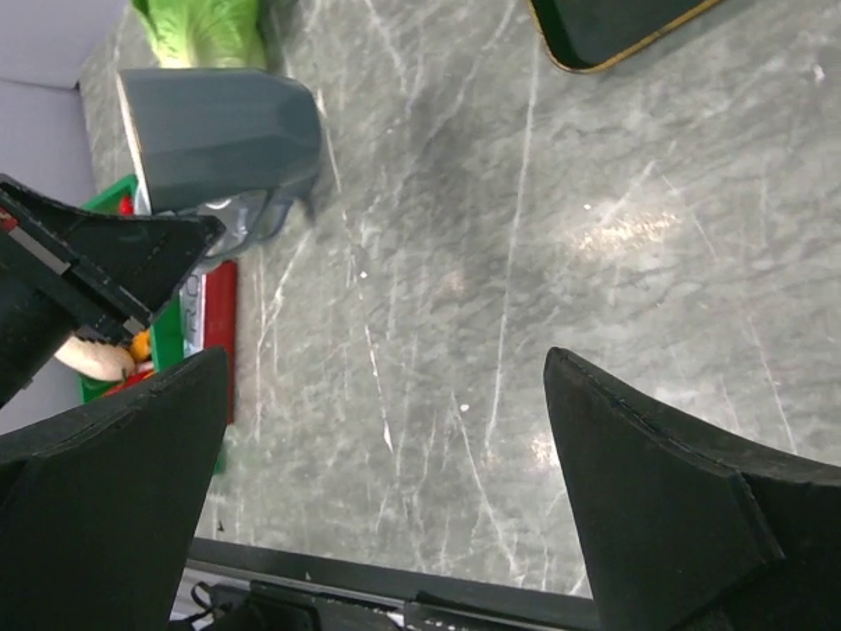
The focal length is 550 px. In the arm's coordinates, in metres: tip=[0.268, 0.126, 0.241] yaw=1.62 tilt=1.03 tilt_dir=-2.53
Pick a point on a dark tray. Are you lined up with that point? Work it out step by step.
Dark tray: at (600, 11)
Where the gripper would land if lowered straight down: (659, 306)
Offset right in the image ~ -0.034 m
Offset up in the image ~ 0.176 m
Image right, in the arm's axes = (cos(yaw), sin(yaw)) = (cos(1.62), sin(1.62)) = (-0.049, 0.999)
Image up, in the arm's axes = (-sin(yaw), cos(yaw)) = (-0.999, -0.049)
Move = offset right * image right + offset up * image up = -0.034 * (-0.049, 0.999) + 0.176 * (-0.999, -0.049) = (-0.174, -0.043) m
New position = tip + move = (0.268, 0.126) + (-0.174, -0.043) = (0.094, 0.083) m
Length of the move = sqrt((-0.174)**2 + (-0.043)**2) = 0.179 m
Lined up (within 0.02 m)? 0.179 >= 0.02, so no
